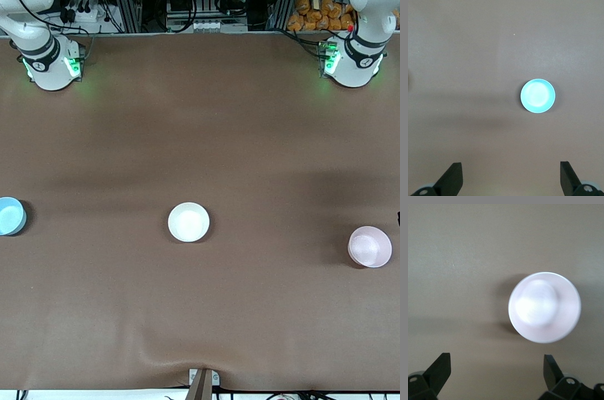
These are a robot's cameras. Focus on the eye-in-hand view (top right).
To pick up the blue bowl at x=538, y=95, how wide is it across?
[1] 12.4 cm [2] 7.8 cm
1
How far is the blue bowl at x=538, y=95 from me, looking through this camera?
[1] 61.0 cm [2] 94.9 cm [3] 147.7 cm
1
